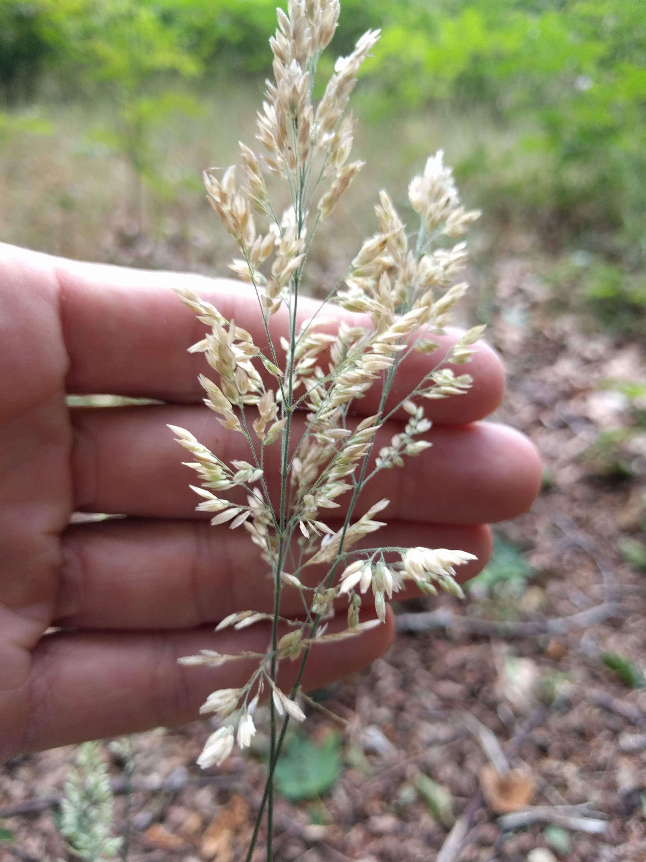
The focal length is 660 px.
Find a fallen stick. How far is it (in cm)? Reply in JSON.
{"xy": [507, 628], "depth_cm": 37.4}
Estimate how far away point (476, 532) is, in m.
0.304
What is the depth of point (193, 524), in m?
0.293
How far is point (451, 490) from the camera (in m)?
0.290
